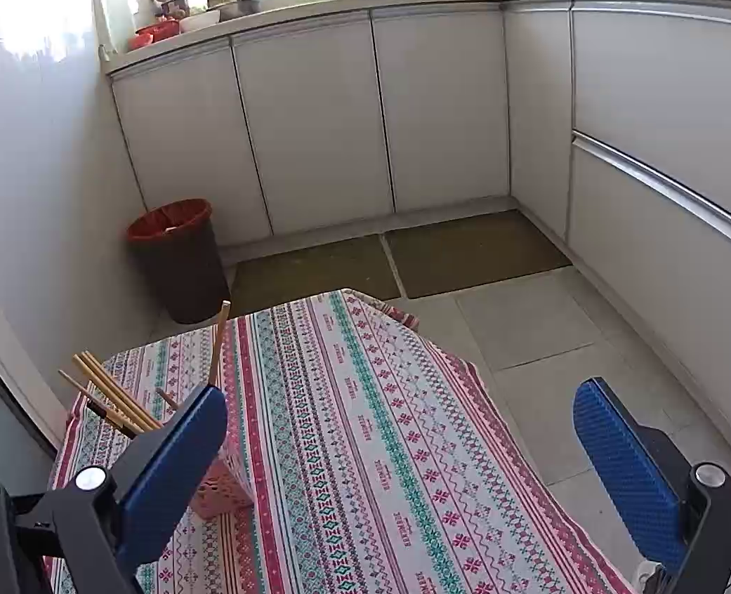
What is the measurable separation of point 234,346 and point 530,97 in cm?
100.8

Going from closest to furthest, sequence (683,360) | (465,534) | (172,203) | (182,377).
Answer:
(465,534)
(182,377)
(683,360)
(172,203)

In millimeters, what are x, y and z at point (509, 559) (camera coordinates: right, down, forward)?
(130, 252, 340)

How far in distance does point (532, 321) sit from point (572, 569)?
2.457ft

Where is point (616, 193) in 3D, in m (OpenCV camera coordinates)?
(0.537, -0.217, 0.799)

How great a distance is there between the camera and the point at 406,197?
1.379 meters

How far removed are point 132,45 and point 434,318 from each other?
4.064ft

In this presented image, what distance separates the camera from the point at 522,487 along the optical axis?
1.321 feet

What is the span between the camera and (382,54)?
3.622 feet

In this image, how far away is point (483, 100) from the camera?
3.954ft

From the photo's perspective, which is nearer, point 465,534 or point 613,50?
point 465,534

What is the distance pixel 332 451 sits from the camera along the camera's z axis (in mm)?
489

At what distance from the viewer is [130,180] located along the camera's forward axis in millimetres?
1171

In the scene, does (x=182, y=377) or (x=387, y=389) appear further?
(x=182, y=377)

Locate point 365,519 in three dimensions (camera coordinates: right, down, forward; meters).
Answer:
(-0.004, 0.231, 0.408)

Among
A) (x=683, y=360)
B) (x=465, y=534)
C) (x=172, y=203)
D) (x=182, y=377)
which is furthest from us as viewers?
(x=172, y=203)

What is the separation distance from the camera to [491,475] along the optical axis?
423 millimetres

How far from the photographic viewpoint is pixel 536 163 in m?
1.155

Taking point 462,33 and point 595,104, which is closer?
point 595,104

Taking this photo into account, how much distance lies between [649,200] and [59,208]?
1255mm

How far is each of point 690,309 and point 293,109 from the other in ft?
3.708

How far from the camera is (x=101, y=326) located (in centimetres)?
93.0

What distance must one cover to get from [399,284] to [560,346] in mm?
486
